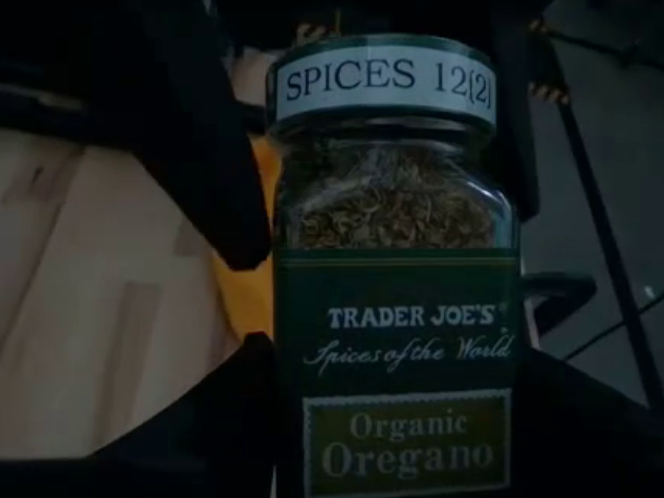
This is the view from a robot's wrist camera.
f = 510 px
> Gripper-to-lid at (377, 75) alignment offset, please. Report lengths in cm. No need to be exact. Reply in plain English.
1 centimeter to the left and 6 centimeters up in the end effector's frame.
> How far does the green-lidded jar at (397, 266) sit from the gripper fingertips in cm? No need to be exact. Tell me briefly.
Something like 3 centimeters.
